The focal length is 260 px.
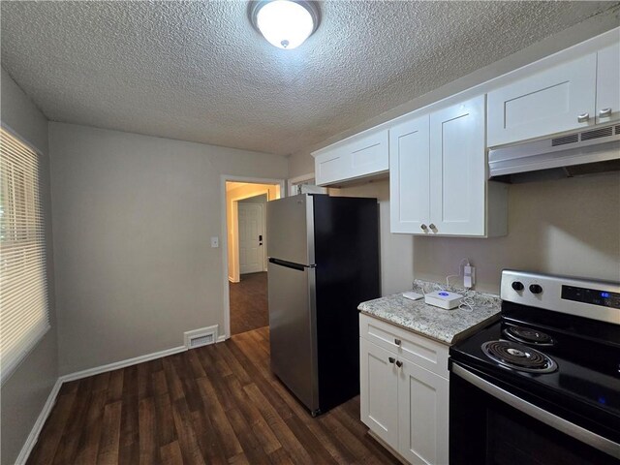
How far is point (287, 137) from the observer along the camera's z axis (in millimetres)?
2934

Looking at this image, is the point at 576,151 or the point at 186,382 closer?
the point at 576,151

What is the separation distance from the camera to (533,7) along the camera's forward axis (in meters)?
1.20

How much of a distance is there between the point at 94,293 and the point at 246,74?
8.31ft

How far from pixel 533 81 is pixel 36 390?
11.7 feet

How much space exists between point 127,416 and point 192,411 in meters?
0.48

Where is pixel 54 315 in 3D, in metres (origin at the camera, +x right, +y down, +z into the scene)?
(-2.34, 0.76, 2.37)

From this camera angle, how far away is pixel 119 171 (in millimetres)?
2688

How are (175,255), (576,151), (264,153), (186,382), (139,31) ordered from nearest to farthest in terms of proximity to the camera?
(576,151) < (139,31) < (186,382) < (175,255) < (264,153)

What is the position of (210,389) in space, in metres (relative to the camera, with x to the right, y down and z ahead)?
(-0.88, 1.40, 2.29)

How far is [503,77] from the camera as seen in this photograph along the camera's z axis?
1257 millimetres

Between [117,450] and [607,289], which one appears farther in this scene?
[117,450]

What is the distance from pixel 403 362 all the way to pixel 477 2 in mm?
1809

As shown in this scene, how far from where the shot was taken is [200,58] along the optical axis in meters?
1.52

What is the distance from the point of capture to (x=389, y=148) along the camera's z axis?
183 centimetres

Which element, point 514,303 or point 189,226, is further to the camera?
point 189,226

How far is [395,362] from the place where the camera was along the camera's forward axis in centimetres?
148

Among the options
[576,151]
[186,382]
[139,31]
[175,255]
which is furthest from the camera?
[175,255]

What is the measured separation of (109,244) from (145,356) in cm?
127

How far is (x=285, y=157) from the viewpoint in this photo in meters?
3.76

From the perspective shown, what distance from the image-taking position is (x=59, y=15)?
3.93 feet

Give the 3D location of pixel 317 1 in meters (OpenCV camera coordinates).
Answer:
(0.03, -1.02, 1.14)

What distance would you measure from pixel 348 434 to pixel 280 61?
8.10ft
